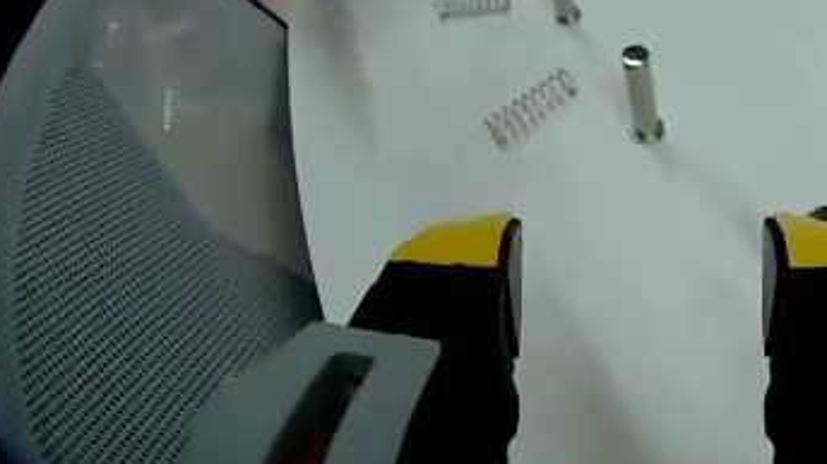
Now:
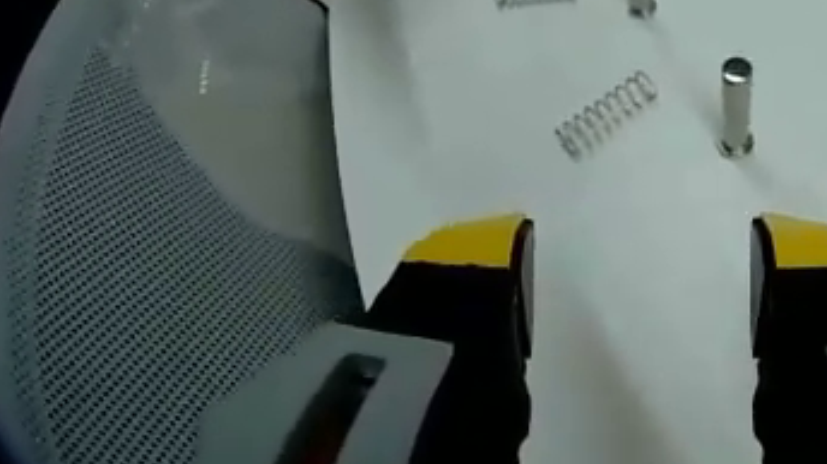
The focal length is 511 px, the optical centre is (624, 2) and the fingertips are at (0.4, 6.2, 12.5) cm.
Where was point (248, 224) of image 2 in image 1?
[214, 237]
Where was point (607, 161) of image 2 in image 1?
[533, 149]
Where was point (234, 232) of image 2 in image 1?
[201, 243]
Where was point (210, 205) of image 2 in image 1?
[178, 218]
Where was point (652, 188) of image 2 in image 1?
[573, 172]
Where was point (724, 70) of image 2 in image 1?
[624, 57]
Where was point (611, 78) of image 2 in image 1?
[536, 75]
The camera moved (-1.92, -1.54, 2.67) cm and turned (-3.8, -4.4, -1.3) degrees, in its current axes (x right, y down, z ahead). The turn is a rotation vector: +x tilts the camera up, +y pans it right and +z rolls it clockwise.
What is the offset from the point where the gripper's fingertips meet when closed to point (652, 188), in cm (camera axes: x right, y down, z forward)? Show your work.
Match in image 1: (573, 172)
Lens distortion: small
Without the rotation = (573, 172) rotated by (3.8, 4.4, 1.3) degrees = (610, 134)
Disparity in y = 134 - 188 = -54 px
Pixels from centre = 134 - 2 = 132 px
Depth = (focal length · move down - pixels from centre · move ahead) / disparity = (511 · (-1.54) - 132 · 2.67) / (-54) = (-786.94 - 352.44) / (-54) = -1139.38 / (-54) = 21.1 cm
Right of the camera ≈ 1.2 cm
Down from the camera ≈ 8.1 cm
From the fingertips = (right, down, depth) - fingertips = (1.2, 8.1, 21.1) - (0.4, 6.2, 12.5) = (0.8, 1.9, 8.6) cm
Between the fingers? no
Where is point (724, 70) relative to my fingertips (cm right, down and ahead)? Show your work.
Match in image 1: (624, 57)
Lens distortion: small
Without the rotation = (624, 57) rotated by (3.8, 4.4, 1.3) degrees = (662, 23)
Disparity in x = 662 - 724 = -62 px
Pixels from centre = 662 - 624 = 38 px
Depth = (focal length · move right - pixels from centre · move ahead) / disparity = (511 · (-1.92) - 38 · 2.67) / (-62) = (-981.12 - 101.46) / (-62) = -1082.58 / (-62) = 17.5 cm
Right of the camera = (x - centre x) · depth / focal length = (724 - 624) · 17.5 / 511 = 3.4 cm
Down from the camera = (y - centre y) · depth / focal length = (70 - 2) · 17.5 / 511 = 2.3 cm
From the fingertips = (right, down, depth) - fingertips = (3.4, 2.3, 17.5) - (0.4, 6.2, 12.5) = (3.0, -3.9, 5.0) cm
Between the fingers? no
